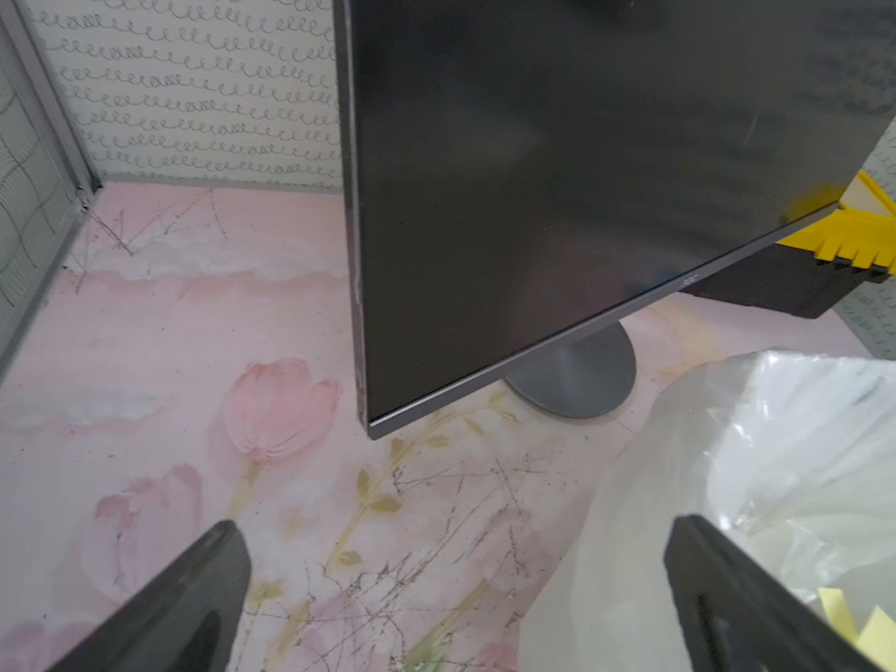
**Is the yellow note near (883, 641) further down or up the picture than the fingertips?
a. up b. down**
b

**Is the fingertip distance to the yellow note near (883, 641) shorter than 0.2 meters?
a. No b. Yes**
a

